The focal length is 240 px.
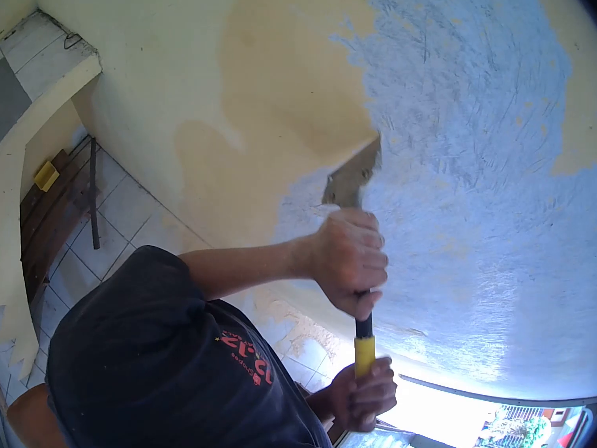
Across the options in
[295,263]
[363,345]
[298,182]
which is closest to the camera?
[363,345]

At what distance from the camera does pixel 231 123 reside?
12.75 inches

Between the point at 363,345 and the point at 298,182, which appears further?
the point at 298,182

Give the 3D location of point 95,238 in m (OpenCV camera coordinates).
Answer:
(-1.103, 0.083, 0.978)

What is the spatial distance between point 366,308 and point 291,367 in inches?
64.21

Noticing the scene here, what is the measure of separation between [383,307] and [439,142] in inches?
20.87

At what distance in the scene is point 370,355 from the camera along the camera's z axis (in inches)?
8.99

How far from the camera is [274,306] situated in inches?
58.97

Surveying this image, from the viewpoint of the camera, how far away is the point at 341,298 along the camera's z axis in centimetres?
23.6

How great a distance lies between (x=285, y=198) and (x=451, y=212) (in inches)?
10.91

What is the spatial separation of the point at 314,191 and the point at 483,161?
243 millimetres

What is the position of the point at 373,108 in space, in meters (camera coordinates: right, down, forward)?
(0.071, -0.107, 0.201)

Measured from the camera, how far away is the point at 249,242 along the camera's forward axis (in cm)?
77.0

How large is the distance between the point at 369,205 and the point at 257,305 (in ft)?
4.309

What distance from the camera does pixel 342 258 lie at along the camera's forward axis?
221mm

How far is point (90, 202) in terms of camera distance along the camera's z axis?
101.4 cm

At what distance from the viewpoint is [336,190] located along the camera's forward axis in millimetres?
276

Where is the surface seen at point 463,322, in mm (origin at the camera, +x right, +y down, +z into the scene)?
(377, 220, 420)

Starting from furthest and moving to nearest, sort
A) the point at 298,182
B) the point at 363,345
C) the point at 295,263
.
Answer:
the point at 298,182 > the point at 295,263 > the point at 363,345

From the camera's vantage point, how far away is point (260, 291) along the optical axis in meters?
1.455

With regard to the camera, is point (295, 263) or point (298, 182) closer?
point (295, 263)

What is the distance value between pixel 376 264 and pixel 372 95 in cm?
16.0

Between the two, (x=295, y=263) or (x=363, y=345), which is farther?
(x=295, y=263)
